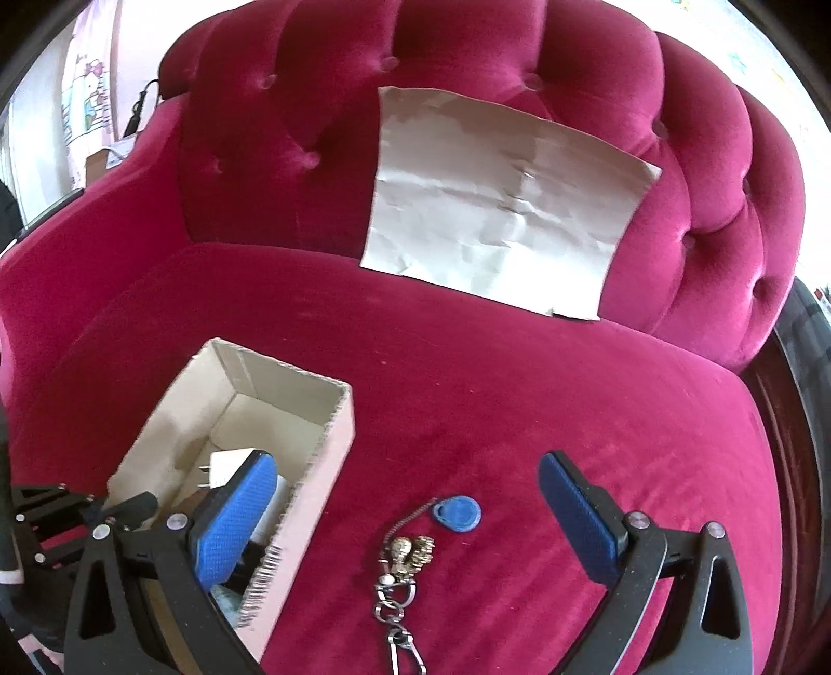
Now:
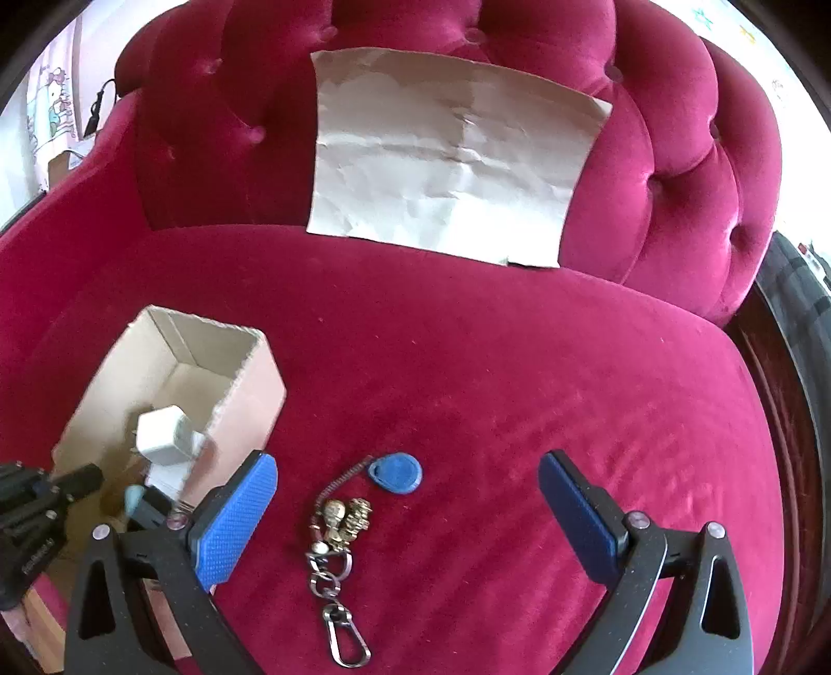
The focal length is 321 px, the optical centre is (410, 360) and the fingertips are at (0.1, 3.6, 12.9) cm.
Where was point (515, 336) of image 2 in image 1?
[561, 389]
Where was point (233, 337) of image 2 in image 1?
[315, 385]
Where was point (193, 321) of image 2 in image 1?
[269, 362]
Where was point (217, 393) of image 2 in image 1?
[290, 433]
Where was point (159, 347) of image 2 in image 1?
[219, 378]
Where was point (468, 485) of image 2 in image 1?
[519, 524]
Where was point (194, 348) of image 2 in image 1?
[261, 384]
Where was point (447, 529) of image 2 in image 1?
[499, 562]
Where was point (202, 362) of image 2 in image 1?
[267, 398]
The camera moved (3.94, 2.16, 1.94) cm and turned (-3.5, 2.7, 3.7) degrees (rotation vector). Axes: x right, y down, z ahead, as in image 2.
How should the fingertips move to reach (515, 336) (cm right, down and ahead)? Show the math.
In image 1: (561, 389)
Lens distortion: too large to triangulate
Depth by eye ≈ 27.2 cm
Right of the camera ≈ 9.4 cm
Down from the camera ≈ -2.1 cm
From the fingertips = (right, down, depth) − fingertips = (9.4, -2.1, 27.2) − (0.1, 3.6, 12.9) = (9.3, -5.7, 14.3) cm
Is that point where the fingertips would close? no
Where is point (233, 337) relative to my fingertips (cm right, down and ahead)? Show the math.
In image 1: (315, 385)
Lens distortion: too large to triangulate
Depth by eye ≈ 18.1 cm
Right of the camera ≈ -11.2 cm
Down from the camera ≈ -1.5 cm
From the fingertips = (right, down, depth) − fingertips = (-11.2, -1.5, 18.1) − (0.1, 3.6, 12.9) = (-11.3, -5.1, 5.2) cm
Is that point where the fingertips would close? no
